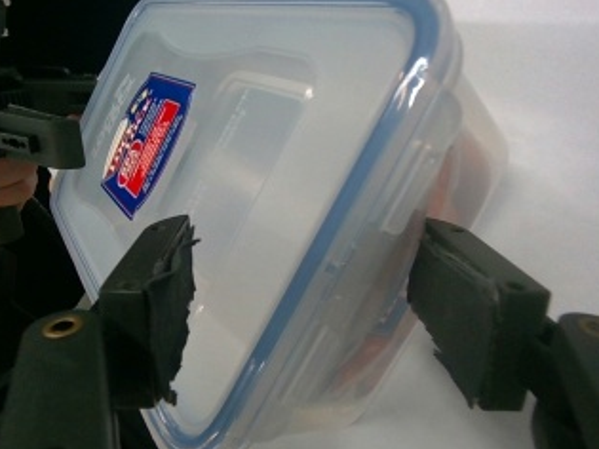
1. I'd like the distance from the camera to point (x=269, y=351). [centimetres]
10.7 cm.
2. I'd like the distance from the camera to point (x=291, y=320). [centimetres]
10.6 cm.
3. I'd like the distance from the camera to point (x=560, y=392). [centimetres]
6.5 cm.
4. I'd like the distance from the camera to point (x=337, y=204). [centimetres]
10.3 cm.
